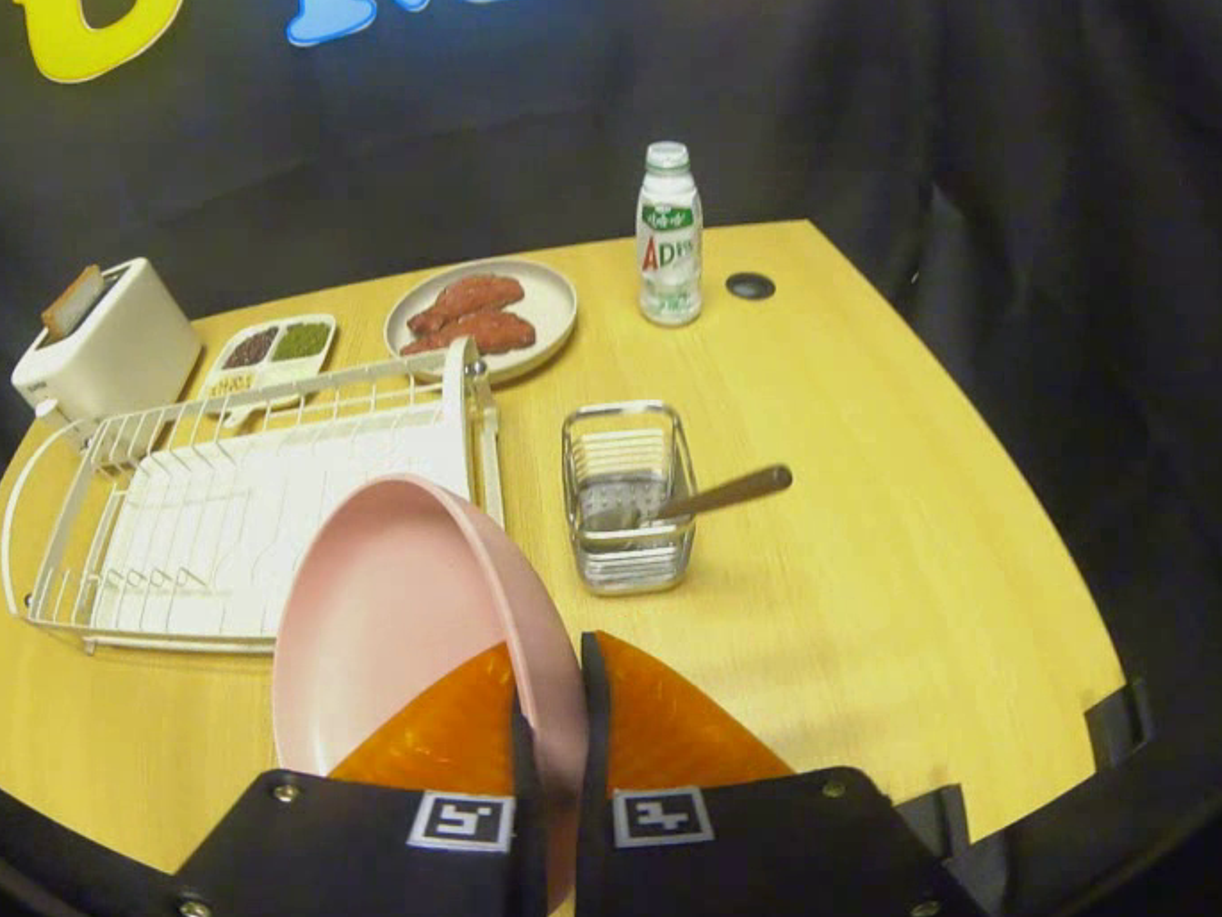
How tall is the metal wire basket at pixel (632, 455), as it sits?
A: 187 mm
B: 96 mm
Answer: B
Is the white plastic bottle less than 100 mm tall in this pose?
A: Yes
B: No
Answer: B
